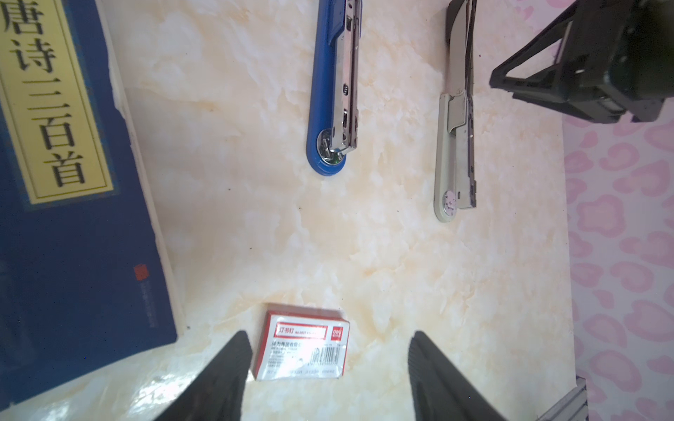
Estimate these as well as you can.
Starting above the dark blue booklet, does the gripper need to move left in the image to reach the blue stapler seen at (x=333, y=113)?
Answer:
No.
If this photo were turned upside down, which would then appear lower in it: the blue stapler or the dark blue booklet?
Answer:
The blue stapler.
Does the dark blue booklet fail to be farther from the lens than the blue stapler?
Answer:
Yes.
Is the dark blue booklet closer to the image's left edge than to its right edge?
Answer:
Yes.
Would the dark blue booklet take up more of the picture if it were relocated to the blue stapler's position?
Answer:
No.
